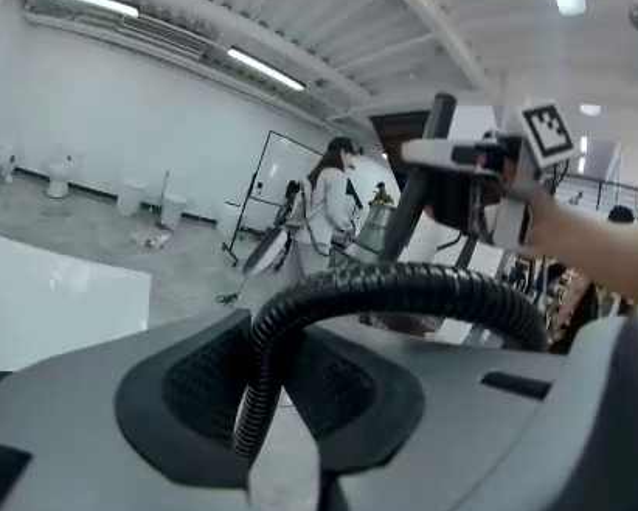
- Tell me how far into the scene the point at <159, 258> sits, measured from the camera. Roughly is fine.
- Its depth is about 203 cm.
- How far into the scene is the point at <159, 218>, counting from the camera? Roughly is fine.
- It's about 307 cm away.
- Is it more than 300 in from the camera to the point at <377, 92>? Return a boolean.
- False
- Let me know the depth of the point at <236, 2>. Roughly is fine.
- Approximately 144 cm.
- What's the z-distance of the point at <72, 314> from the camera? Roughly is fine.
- 59 cm or so.
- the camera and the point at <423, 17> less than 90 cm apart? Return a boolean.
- False
